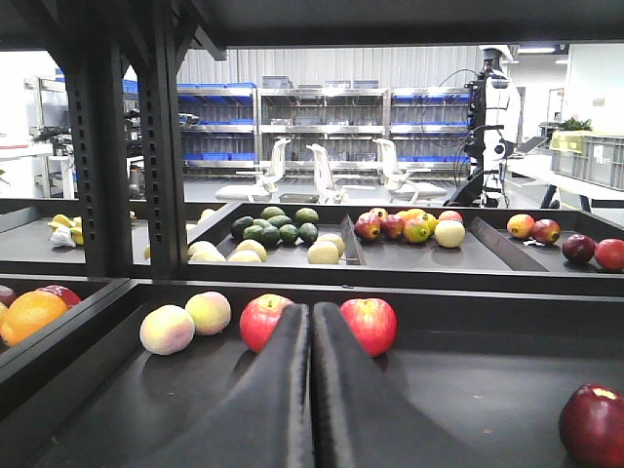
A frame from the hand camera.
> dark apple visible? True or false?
True
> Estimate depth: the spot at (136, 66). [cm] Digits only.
83.0
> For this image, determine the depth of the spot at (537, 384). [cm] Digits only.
68.7
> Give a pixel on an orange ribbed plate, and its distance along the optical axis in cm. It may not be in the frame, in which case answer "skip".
skip
